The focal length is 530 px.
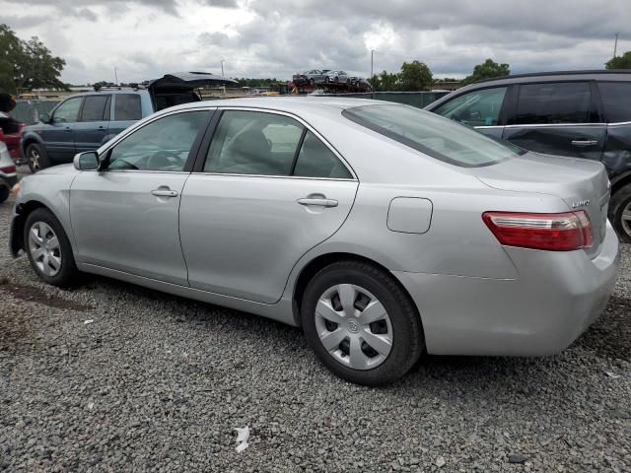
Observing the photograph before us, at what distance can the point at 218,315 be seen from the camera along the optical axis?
12.8ft

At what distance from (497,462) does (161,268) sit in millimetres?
2417

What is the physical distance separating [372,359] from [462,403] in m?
0.52

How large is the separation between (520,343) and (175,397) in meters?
1.79

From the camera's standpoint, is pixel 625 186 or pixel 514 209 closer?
pixel 514 209

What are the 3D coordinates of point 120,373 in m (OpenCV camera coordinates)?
(-1.14, 0.81, 3.08)

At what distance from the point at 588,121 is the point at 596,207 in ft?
10.1

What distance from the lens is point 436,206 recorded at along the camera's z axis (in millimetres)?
2482

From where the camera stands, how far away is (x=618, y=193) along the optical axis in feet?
16.9

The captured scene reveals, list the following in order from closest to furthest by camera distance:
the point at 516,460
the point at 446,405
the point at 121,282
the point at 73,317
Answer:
the point at 516,460, the point at 446,405, the point at 73,317, the point at 121,282

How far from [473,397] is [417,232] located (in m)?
0.99

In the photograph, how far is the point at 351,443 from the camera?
2.45 metres

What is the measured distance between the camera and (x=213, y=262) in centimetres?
332

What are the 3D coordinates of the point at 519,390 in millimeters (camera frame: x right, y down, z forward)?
(1100, 834, 2838)

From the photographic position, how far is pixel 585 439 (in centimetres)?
241

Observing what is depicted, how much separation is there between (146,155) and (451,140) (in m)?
2.18

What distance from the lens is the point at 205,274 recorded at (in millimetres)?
3393

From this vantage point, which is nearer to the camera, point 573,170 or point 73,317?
point 573,170

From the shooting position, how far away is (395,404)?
274 cm

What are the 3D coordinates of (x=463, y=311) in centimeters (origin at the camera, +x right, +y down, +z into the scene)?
(70, 36, 249)

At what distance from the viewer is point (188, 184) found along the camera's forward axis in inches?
134

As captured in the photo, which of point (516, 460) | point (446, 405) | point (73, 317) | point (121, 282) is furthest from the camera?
point (121, 282)
